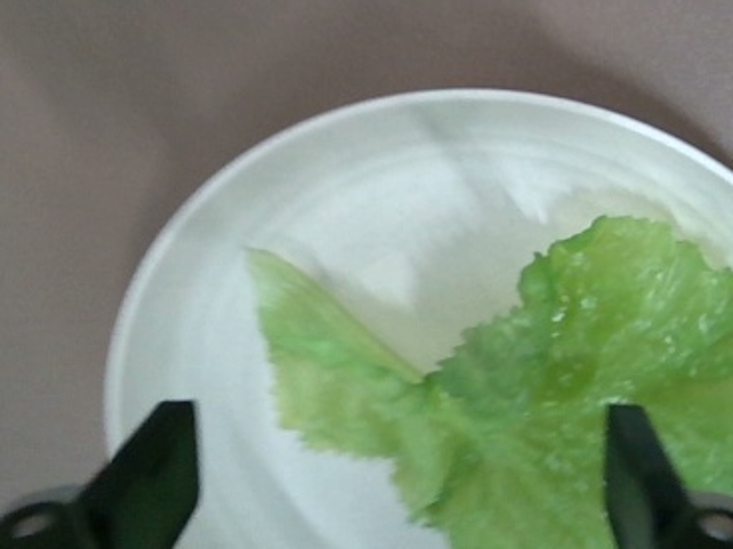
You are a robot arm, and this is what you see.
- EE-frame delta to the plate at x=306, y=214: left 1.3 in, up 1.6 in, forward 2.8 in
- fingertips → the lettuce at x=562, y=374: 2.9 in
